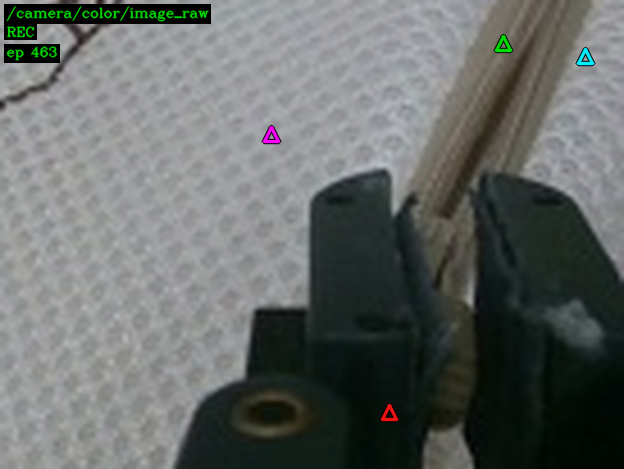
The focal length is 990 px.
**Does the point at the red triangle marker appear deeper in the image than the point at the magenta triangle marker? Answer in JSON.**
{"value": false}

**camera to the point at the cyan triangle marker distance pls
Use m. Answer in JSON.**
{"value_m": 0.173}

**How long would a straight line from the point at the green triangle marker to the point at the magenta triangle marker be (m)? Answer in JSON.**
{"value_m": 0.047}

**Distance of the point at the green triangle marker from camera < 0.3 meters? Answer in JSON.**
{"value": true}

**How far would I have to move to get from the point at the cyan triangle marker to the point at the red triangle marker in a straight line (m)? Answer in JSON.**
{"value_m": 0.113}

